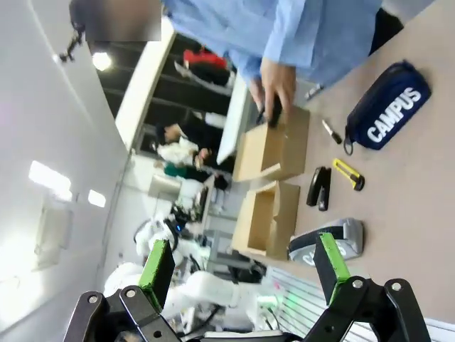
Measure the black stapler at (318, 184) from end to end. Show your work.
Physical size: about 10.0 cm
Edge pixels: (317, 203), (321, 166)
Size in pixels = sqrt((321 - 317)^2 + (203 - 166)^2) = 37 px
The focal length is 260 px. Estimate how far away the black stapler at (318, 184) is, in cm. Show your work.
Depth = focal length * physical size / size in pixels = 260 * 10.0 / 37 = 70.3 cm
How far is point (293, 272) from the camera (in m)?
0.72
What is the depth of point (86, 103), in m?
3.01
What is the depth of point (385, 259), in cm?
41.1
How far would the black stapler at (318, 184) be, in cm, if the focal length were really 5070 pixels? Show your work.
Depth = focal length * physical size / size in pixels = 5070 * 10.0 / 37 = 1370.3 cm
